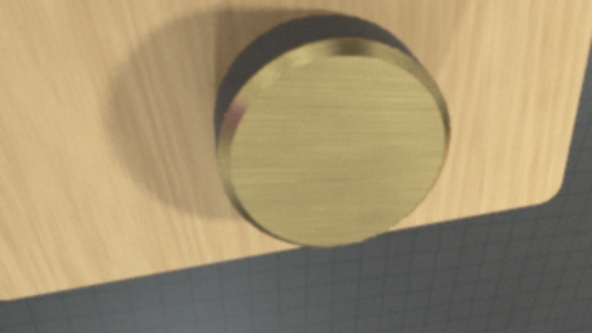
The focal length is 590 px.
the can at <329, 131> observed depth (meters): 0.200
measured depth of the point at <471, 209> (meters): 0.274
the point at <562, 254> z-depth (meters): 0.302
the point at <52, 285> z distance from camera (meters): 0.259
the point at <587, 297> compared to the point at <77, 28>, nearer: point at <77, 28>
